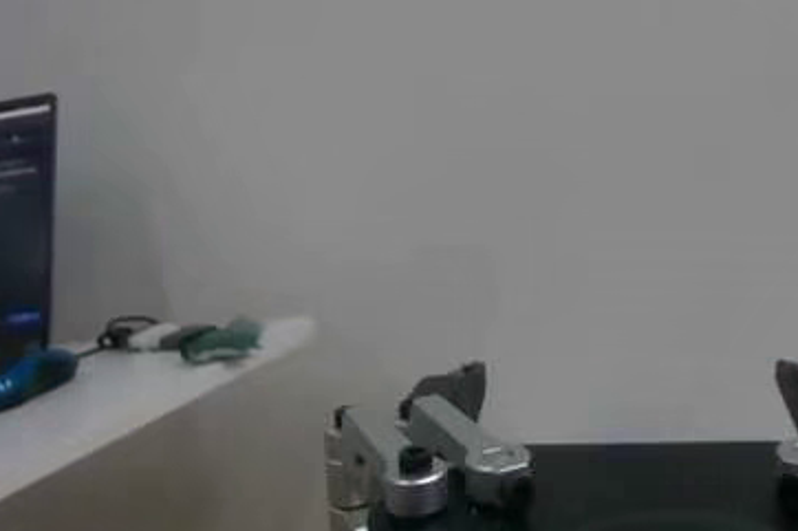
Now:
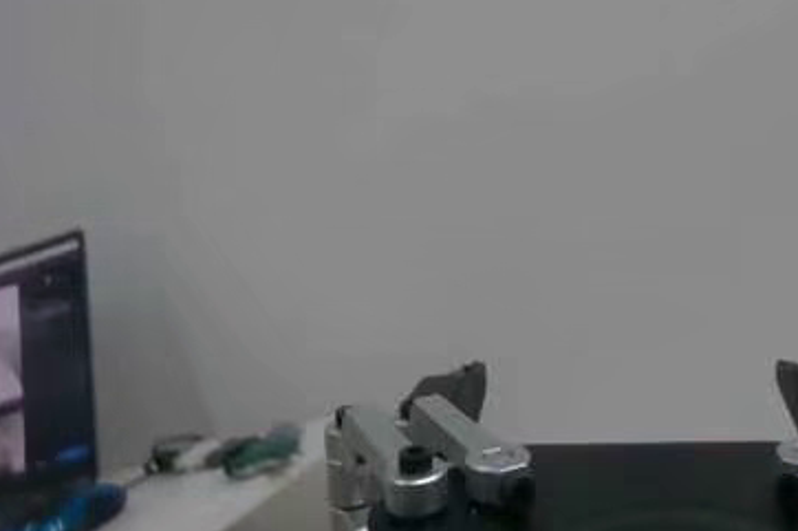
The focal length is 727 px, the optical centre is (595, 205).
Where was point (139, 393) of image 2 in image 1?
[99, 269]
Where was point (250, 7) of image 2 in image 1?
out of view
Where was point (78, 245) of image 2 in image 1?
[50, 109]
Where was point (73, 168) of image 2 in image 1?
[53, 31]
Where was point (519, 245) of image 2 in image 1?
[502, 174]
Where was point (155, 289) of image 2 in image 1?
[126, 167]
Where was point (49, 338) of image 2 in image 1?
[11, 200]
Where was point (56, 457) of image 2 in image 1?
[7, 318]
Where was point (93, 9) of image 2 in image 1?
out of view
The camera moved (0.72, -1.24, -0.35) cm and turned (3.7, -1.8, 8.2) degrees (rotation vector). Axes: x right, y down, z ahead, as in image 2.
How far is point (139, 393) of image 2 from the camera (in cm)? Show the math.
In image 1: (99, 269)
Lens distortion: small
With the camera's turn undone = (99, 269) rotated by (-3.7, 1.8, -8.2) degrees = (144, 383)
Parallax in y = 383 - 393 = -10 px
Pixels from centre = 383 - 205 = 178 px
Depth = (focal length * move down - pixels from centre * move ahead) / parallax = (727 * (-1.24) - 178 * (-0.35)) / (-10) = (-901.48 - (-62.3)) / (-10) = -839.18 / (-10) = 83.9 cm
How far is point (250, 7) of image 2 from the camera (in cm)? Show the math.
In image 1: out of view, so can't triangulate
Depth: about 77.8 cm
